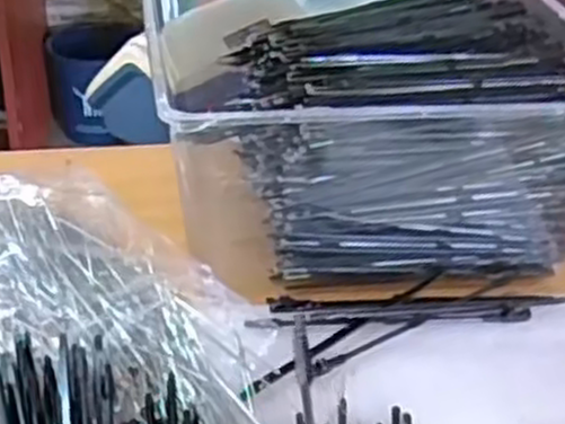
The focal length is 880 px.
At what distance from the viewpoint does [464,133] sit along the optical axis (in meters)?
0.545

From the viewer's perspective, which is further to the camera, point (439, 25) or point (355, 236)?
point (439, 25)

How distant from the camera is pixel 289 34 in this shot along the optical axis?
2.210ft

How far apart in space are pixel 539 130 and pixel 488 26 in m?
0.140

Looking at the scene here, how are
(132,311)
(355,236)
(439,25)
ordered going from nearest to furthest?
(132,311) → (355,236) → (439,25)

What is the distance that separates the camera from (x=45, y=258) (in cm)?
55.0

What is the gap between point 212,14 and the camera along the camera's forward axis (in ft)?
3.085

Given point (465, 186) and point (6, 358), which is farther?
point (465, 186)

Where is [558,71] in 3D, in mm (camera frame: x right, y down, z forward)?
(178, -92, 594)

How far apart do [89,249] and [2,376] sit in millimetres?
158

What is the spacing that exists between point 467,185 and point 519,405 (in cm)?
13.7

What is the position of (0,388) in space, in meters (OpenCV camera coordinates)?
(-0.137, 0.086, 0.419)

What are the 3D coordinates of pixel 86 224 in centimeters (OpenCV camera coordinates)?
(-13.4, 0.9, 59.4)

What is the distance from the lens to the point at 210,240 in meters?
0.571

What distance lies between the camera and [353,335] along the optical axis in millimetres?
542

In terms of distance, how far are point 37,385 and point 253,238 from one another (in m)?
0.217

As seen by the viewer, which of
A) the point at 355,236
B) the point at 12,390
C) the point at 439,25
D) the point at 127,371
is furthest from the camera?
the point at 439,25

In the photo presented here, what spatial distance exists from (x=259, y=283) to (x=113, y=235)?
0.106 metres

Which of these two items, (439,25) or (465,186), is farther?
(439,25)

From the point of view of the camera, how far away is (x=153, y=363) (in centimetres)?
48.4

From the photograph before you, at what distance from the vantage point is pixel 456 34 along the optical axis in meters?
0.656

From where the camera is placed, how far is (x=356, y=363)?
519 millimetres

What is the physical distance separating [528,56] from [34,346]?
373mm
